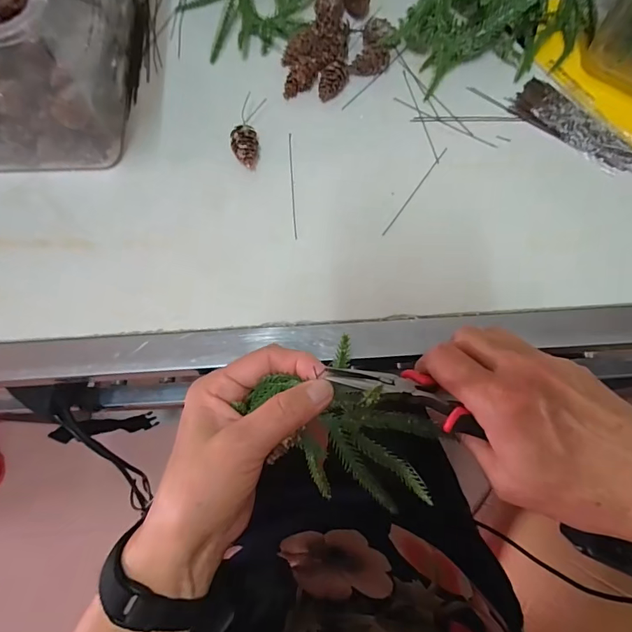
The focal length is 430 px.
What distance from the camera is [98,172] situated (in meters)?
0.36

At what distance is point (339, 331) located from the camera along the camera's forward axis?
32.4 centimetres

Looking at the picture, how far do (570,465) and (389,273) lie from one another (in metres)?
0.18

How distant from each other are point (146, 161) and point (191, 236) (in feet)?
0.26

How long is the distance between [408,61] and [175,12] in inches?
8.97

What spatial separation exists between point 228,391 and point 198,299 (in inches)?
4.81

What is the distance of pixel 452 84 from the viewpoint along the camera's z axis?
1.258 feet

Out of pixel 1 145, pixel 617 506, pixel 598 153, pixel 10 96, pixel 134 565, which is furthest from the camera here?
pixel 598 153

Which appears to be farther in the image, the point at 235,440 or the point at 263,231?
the point at 263,231

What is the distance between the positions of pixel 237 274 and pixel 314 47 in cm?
21.2

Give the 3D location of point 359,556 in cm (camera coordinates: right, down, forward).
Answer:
(3.5, 19.1, 34.0)

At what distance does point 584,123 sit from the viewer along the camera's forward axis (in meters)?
0.36

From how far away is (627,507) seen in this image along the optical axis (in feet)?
0.61

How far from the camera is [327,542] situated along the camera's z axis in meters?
0.36

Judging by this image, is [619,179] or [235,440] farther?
[619,179]

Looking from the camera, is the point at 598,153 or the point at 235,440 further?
the point at 598,153

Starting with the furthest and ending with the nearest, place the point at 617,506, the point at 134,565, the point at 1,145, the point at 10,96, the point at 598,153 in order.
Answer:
the point at 598,153 > the point at 1,145 > the point at 10,96 > the point at 134,565 > the point at 617,506

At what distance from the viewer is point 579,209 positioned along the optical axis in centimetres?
35.1

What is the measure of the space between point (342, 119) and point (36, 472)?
1138mm

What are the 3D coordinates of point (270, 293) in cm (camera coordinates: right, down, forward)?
(-3.6, -1.8, 33.6)

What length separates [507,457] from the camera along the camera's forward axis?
0.21 meters

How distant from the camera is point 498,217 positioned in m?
0.35

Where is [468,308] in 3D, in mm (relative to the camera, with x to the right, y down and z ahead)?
(117, -6, 327)
